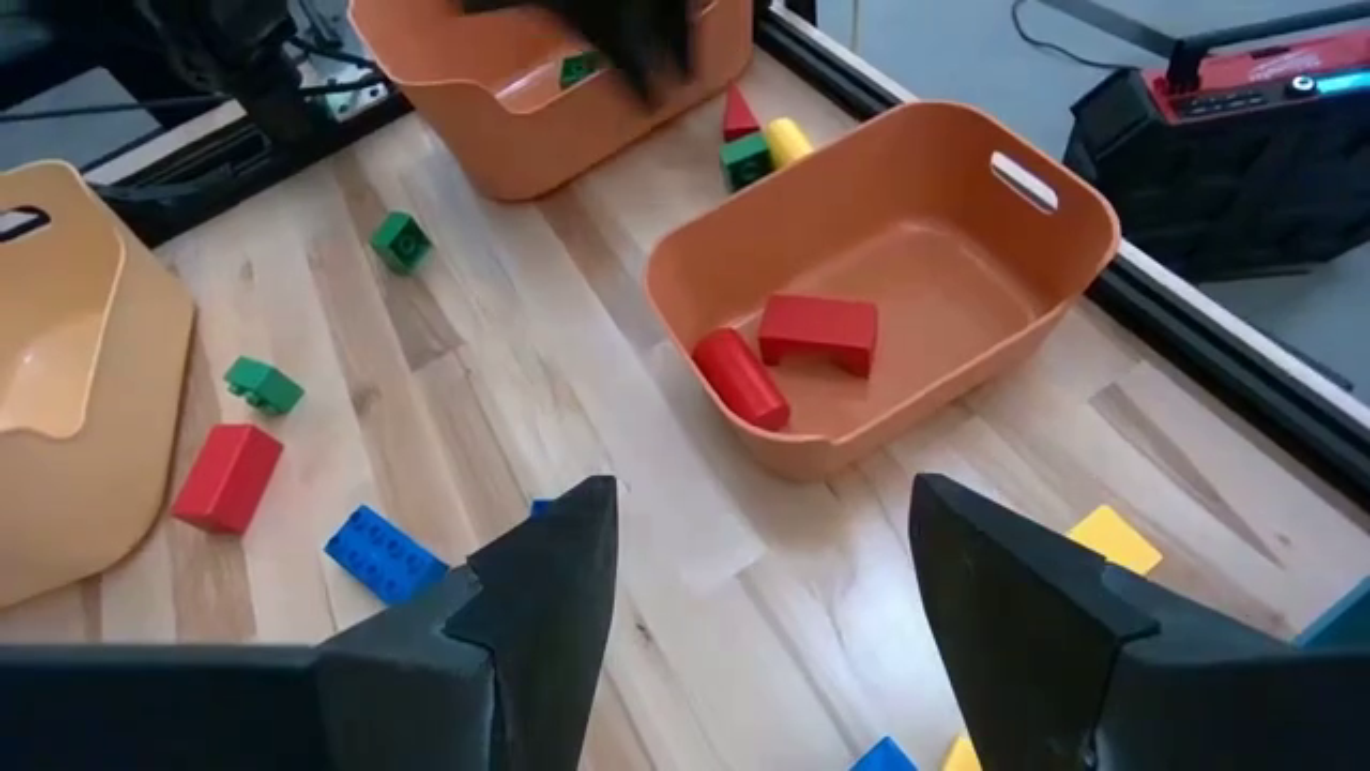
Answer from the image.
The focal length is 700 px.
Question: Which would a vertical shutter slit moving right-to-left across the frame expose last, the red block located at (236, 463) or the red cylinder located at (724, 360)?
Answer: the red block

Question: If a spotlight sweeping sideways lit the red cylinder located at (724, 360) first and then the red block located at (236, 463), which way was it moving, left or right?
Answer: left

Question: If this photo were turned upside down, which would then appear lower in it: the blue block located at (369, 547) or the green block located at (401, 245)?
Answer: the green block

